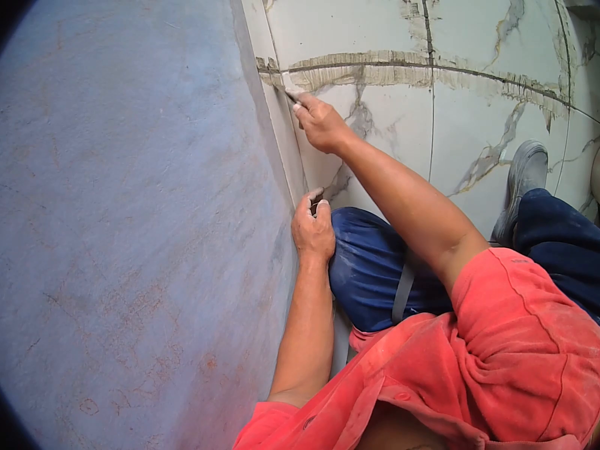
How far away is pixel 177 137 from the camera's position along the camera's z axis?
18.0 centimetres

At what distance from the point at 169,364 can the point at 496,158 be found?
2.040 feet

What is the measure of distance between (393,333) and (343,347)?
349mm

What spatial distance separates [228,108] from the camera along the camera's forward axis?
25.0 cm

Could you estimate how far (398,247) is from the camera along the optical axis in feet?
1.224

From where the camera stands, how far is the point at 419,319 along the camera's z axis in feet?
0.883

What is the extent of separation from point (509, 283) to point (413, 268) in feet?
0.707

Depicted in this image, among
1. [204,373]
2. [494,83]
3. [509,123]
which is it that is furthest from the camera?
[509,123]

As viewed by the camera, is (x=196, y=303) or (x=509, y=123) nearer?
(x=196, y=303)

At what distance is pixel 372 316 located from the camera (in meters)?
0.392

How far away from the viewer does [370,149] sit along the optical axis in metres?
0.317

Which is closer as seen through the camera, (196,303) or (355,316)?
(196,303)

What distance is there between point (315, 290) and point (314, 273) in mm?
28

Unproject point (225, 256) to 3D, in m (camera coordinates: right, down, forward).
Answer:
(-0.084, 0.035, 0.248)

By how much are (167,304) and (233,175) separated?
0.167m

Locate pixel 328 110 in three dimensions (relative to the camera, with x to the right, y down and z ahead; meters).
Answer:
(0.043, -0.184, 0.336)

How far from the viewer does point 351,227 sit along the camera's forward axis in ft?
1.257

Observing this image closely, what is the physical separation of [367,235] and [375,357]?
0.678 feet

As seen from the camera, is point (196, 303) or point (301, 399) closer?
point (196, 303)

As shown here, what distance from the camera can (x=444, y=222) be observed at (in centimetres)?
24.6

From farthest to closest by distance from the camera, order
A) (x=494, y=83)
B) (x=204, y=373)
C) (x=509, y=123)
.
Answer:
1. (x=509, y=123)
2. (x=494, y=83)
3. (x=204, y=373)

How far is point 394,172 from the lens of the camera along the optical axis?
0.295m

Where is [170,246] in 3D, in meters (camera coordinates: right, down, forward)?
(-0.112, 0.018, 0.177)
